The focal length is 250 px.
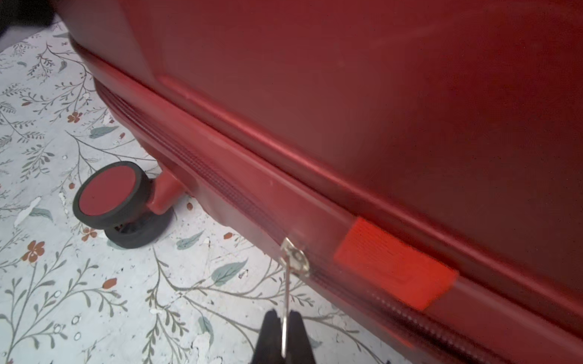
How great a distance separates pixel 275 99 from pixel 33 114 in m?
0.422

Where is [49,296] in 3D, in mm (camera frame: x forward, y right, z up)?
(198, -200, -88)

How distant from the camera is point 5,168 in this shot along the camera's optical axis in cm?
26.9

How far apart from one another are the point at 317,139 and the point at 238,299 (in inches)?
6.76

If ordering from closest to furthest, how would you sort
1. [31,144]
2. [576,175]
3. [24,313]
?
[576,175] → [24,313] → [31,144]

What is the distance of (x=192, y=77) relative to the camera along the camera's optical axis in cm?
7.6

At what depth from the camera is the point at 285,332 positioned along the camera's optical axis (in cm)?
7.6

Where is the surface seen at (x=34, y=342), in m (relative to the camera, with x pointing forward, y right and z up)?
(0.180, -0.195, -0.114)

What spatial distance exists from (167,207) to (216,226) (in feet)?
0.149

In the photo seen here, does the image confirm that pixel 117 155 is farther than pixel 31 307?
Yes

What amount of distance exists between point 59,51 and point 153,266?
1.341ft

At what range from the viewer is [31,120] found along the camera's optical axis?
31.0 centimetres

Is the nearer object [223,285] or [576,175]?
[576,175]

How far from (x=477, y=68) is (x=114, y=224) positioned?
0.744 feet

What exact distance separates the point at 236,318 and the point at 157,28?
0.183m

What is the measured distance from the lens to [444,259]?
0.071 m

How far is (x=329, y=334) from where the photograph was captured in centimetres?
18.5

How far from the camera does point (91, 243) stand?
223 mm

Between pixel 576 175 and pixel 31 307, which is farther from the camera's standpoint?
pixel 31 307

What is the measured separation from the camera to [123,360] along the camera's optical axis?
6.90 inches

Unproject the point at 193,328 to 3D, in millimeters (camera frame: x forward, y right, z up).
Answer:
(186, -75, -104)

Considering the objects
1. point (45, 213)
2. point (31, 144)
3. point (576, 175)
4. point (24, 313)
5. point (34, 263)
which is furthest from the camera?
point (31, 144)

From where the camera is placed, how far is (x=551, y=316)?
0.205ft
